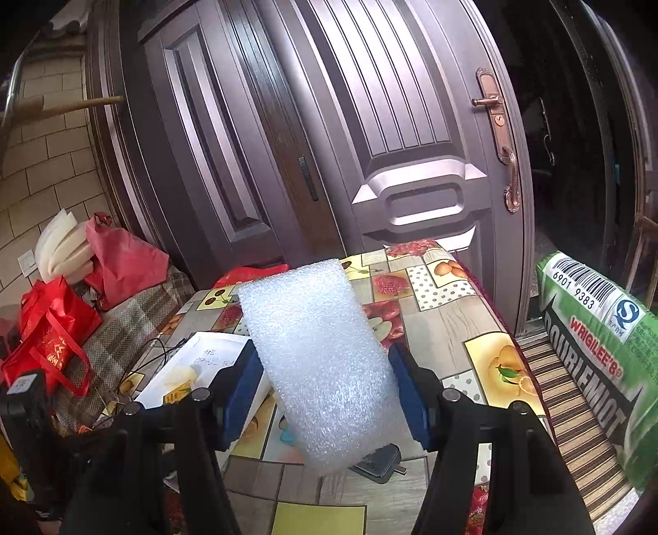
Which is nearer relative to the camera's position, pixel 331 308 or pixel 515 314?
pixel 331 308

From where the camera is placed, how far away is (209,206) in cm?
97.8

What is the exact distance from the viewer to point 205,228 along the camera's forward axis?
103.4 centimetres

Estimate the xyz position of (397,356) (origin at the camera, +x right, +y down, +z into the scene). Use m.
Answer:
(0.030, 0.033, 0.101)

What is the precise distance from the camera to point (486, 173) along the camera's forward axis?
0.729 metres

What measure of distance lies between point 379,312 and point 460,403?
41.6cm

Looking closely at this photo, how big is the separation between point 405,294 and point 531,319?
117.8 cm

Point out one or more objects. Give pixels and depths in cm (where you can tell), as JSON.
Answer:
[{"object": "green sack", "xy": [596, 350]}, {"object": "white foam sheet", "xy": [321, 362], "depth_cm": 10.3}]

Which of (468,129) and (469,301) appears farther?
(468,129)

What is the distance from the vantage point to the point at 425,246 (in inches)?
25.11

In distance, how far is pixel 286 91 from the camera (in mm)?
604

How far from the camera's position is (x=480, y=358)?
0.298 m

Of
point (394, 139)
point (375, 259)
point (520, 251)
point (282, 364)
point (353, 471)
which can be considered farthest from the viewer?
point (520, 251)

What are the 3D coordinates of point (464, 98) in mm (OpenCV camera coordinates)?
(478, -622, 609)

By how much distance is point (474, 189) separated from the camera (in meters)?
0.768

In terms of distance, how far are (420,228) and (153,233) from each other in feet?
3.508

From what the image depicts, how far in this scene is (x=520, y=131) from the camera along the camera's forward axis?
59.5 cm

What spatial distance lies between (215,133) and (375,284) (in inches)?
33.19
